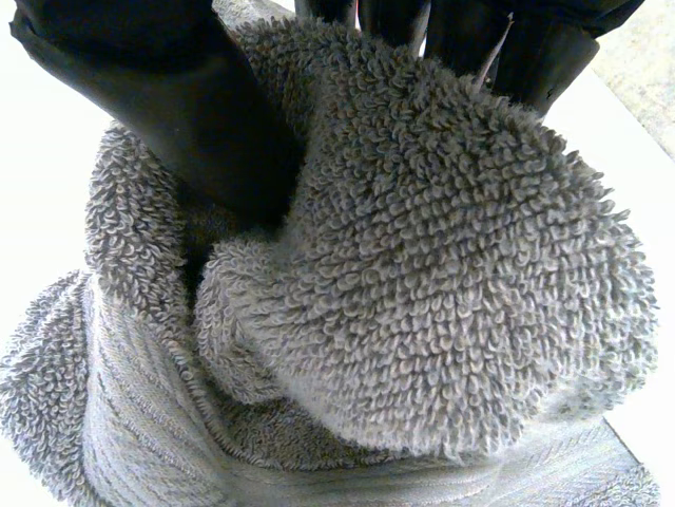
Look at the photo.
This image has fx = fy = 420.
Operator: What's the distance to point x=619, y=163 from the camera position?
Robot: 54.2 cm
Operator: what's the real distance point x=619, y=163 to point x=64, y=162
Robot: 64.8 cm
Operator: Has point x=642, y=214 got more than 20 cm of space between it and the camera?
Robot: yes
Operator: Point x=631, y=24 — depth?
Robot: 68.3 cm
